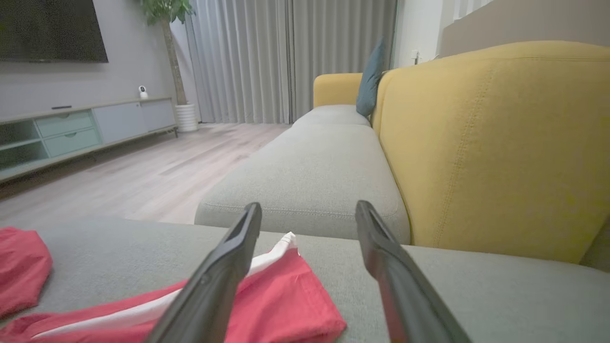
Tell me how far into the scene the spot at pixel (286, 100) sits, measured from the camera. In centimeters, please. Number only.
355.9
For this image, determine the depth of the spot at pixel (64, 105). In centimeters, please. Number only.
201.6
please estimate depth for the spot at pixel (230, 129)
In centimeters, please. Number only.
340.9
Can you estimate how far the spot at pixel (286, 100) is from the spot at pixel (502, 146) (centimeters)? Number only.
349.8
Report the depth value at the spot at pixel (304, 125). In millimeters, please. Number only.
1437
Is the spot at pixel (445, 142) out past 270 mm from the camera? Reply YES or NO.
YES
